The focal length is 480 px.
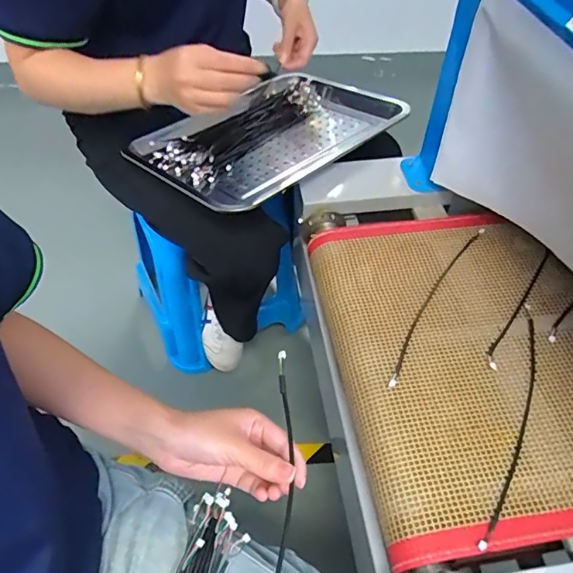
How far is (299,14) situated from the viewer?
0.832 m

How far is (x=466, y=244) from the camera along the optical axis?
0.617 metres

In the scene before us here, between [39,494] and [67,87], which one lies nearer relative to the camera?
[39,494]

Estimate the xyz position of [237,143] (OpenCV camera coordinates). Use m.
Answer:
(-0.078, -0.227, 0.761)

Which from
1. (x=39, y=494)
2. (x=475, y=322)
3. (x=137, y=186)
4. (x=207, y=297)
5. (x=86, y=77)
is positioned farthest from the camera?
(x=207, y=297)

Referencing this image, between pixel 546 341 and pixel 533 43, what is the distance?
0.304m

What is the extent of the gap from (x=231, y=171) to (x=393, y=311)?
0.325m

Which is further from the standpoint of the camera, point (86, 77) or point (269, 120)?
point (269, 120)

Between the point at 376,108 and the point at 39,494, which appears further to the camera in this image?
the point at 376,108

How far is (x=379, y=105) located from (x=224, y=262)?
1.217 ft

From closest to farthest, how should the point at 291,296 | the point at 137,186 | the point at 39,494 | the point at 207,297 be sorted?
1. the point at 39,494
2. the point at 137,186
3. the point at 207,297
4. the point at 291,296

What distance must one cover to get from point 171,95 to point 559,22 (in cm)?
40.7

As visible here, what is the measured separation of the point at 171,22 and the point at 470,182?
0.510 m

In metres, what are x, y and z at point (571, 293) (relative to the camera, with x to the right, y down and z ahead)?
(0.329, 0.008, 0.555)

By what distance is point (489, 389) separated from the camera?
49.0 cm

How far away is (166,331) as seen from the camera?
3.632 feet

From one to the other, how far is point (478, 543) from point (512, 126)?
0.407m

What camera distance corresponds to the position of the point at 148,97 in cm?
60.3

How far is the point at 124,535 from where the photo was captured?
1.475ft

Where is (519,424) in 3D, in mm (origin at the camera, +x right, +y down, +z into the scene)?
(226, 134, 465)

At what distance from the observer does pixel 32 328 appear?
1.372 ft

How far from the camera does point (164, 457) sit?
0.373 metres

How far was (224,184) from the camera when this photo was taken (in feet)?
2.242
